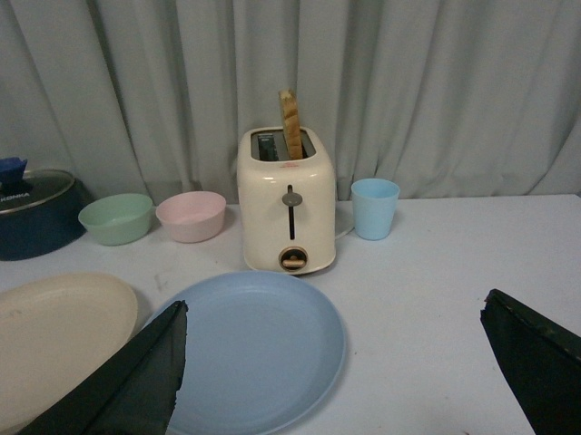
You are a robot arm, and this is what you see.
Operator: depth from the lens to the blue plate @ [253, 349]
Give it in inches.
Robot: 15.8 inches
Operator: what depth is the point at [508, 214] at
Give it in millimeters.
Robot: 656 millimeters
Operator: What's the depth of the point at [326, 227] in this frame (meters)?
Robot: 0.483 meters
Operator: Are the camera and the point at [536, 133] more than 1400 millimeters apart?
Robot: No
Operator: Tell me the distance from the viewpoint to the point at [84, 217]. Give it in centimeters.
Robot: 59.9 centimeters
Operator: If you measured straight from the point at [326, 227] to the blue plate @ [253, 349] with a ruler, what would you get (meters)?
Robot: 0.180 meters
